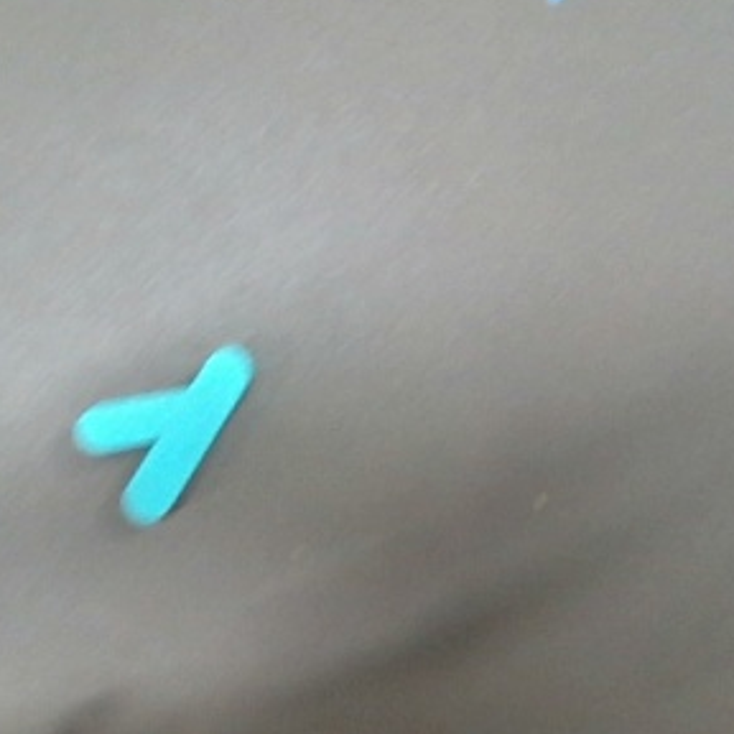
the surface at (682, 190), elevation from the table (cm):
0
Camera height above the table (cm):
19
